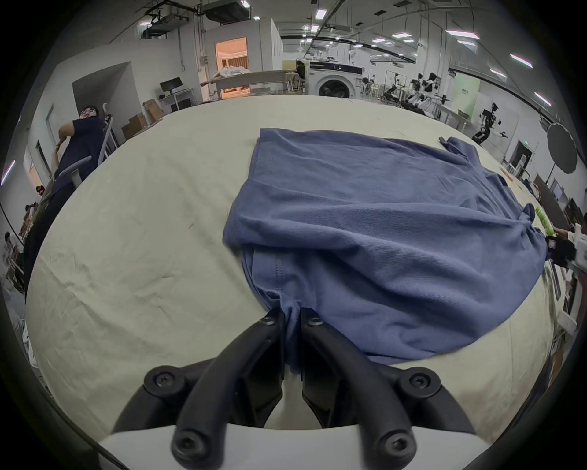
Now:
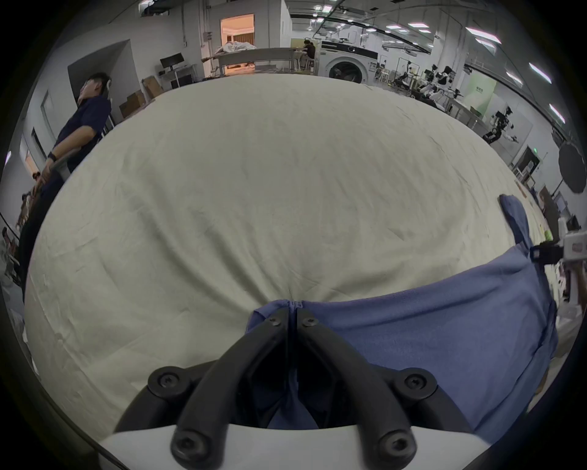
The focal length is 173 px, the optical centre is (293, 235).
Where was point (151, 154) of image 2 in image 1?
[170, 154]
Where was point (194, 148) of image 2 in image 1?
[206, 147]
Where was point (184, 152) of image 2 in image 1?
[198, 150]
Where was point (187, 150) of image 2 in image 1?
[201, 149]
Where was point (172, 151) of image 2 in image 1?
[188, 150]
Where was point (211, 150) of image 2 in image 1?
[219, 148]
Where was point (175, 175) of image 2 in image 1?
[193, 163]
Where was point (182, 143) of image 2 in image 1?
[196, 146]
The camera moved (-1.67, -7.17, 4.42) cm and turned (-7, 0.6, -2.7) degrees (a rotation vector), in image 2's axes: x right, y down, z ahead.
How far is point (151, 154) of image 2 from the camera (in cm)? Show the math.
Match in image 1: (170, 154)
Lens distortion: too large to triangulate
Depth by eye ≈ 17.4 cm
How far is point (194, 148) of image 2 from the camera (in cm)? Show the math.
Match in image 1: (206, 147)
Lens distortion: too large to triangulate
Depth by eye ≈ 17.5 cm
